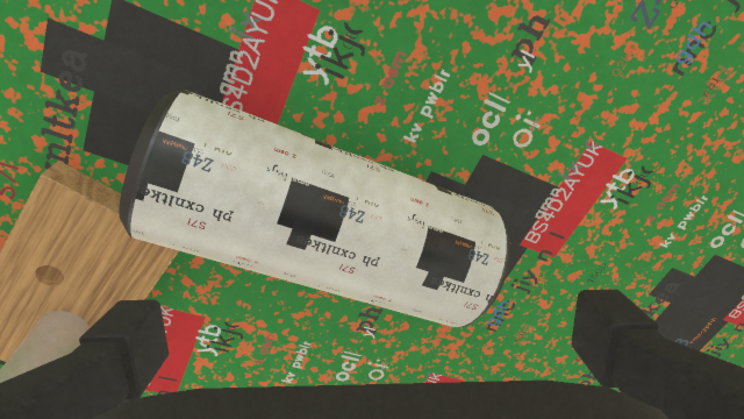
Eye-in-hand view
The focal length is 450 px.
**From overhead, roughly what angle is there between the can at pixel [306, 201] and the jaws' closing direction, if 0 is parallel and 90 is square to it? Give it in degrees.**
roughly 25°

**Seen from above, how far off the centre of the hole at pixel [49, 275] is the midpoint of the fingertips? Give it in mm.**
roughly 127 mm

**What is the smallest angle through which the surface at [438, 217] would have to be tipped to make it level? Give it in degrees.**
roughly 56°

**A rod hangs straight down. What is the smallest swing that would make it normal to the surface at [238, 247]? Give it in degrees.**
roughly 15°

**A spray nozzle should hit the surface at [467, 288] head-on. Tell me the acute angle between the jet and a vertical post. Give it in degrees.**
roughly 10°

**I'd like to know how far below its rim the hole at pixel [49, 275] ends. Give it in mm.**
roughly 4 mm

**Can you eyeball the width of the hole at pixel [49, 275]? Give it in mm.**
roughly 10 mm

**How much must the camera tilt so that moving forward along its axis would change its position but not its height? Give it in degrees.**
roughly 61°

